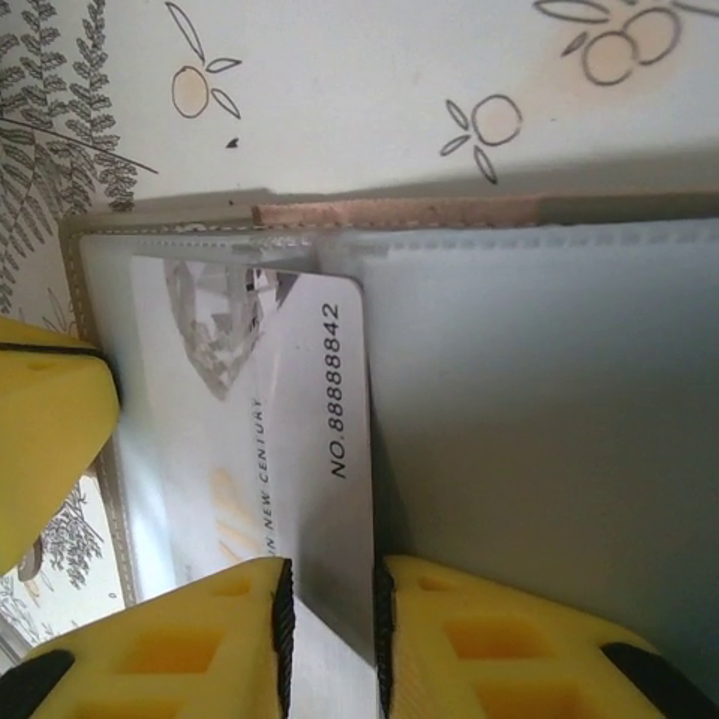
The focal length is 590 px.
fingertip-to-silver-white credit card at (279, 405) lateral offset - left: 9 millimetres
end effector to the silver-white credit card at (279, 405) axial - 10 millimetres
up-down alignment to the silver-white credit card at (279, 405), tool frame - up: 27 millimetres
